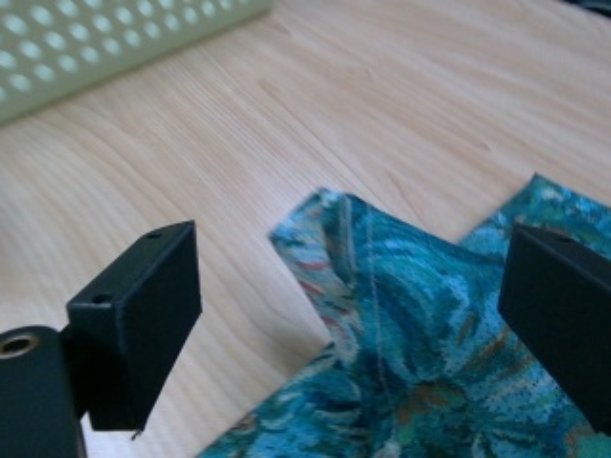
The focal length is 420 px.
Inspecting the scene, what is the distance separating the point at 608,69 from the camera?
28.1 centimetres

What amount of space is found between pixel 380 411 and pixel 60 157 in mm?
228

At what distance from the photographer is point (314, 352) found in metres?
0.17

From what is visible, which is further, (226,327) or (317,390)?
(226,327)

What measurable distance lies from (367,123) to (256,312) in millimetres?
138

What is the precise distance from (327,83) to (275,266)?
5.72 inches

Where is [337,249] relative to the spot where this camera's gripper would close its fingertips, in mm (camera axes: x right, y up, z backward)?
(1, 0, -25)

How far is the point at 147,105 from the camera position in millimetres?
272

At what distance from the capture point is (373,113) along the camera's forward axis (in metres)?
0.26

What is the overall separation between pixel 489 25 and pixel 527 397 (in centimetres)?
29.0

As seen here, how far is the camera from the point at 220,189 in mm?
227

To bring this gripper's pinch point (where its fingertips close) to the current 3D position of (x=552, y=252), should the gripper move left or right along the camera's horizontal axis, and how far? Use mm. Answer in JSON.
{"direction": "right", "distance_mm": 39}

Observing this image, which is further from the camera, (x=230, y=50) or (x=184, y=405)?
(x=230, y=50)

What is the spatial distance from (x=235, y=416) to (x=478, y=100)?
0.765ft

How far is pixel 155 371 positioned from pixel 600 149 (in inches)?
10.43

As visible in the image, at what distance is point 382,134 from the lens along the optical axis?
9.80 inches

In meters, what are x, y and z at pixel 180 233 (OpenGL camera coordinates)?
(-0.027, -0.001, -0.091)

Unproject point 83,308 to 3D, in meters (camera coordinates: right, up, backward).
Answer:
(-0.035, -0.012, -0.064)

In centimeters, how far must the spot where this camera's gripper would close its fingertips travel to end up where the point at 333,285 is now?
3.3

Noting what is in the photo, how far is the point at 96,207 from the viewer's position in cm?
22.3

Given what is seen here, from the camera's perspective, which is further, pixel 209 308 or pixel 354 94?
pixel 354 94

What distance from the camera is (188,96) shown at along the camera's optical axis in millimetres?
277

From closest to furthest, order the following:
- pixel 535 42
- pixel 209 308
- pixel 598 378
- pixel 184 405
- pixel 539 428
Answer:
pixel 598 378 → pixel 539 428 → pixel 184 405 → pixel 209 308 → pixel 535 42

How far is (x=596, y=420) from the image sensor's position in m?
0.07

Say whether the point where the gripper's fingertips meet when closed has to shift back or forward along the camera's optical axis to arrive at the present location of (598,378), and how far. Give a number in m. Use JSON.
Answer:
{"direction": "back", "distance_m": 0.043}

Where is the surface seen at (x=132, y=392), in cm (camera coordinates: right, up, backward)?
(-2.9, -2.7, -6.9)

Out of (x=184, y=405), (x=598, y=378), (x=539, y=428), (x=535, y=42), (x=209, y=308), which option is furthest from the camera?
(x=535, y=42)
